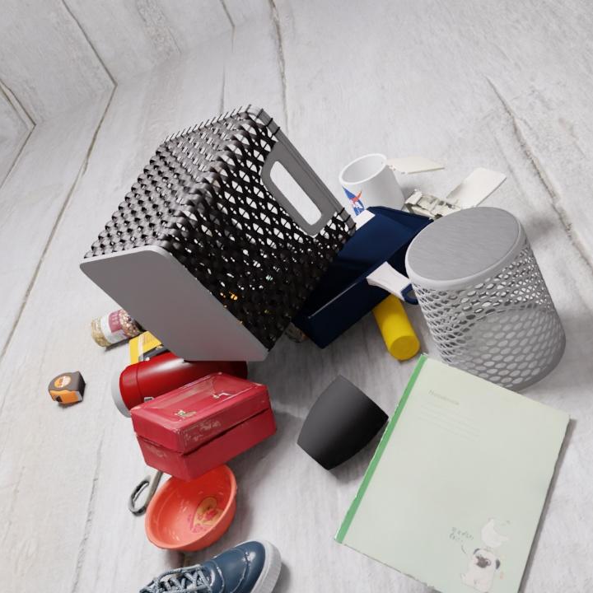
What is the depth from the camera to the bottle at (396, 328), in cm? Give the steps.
Opposite edges: (383, 300), (409, 359)
Actual span parallel to the image plane ~ 9.3 cm
Span in pixels = sqrt((409 - 383)**2 + (359 - 300)**2) = 64 px
Focal length ~ 760 px
Depth = focal length * actual span / span in pixels = 760 * 9.3 / 64 = 110.4 cm
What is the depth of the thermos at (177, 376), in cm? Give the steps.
Opposite edges: (115, 406), (246, 363)
Actual span parallel to the image plane ~ 21.4 cm
Span in pixels = sqrt((246 - 115)**2 + (406 - 363)**2) = 138 px
Depth = focal length * actual span / span in pixels = 760 * 21.4 / 138 = 117.9 cm
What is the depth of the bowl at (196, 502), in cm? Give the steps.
Opposite edges: (147, 508), (236, 508)
Actual span parallel to the image plane ~ 11.3 cm
Span in pixels = 236 - 147 = 89 px
Depth = focal length * actual span / span in pixels = 760 * 11.3 / 89 = 96.5 cm
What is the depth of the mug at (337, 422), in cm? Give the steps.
Opposite edges: (367, 395), (312, 458)
Actual span parallel to the image plane ~ 10.6 cm
Span in pixels = sqrt((367 - 312)**2 + (458 - 395)**2) = 84 px
Depth = focal length * actual span / span in pixels = 760 * 10.6 / 84 = 95.9 cm
